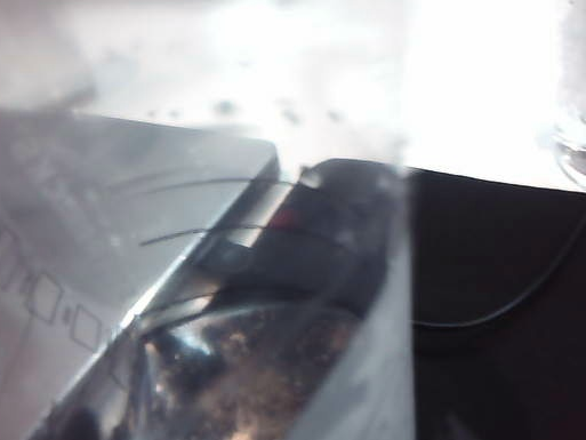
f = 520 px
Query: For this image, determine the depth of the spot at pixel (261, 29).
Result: 41.6 centimeters or so.
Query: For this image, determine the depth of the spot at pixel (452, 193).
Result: About 21.2 centimeters from the camera.
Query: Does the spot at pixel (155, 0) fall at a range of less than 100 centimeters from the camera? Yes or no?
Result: Yes
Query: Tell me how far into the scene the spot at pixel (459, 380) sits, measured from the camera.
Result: Approximately 14.9 centimeters.
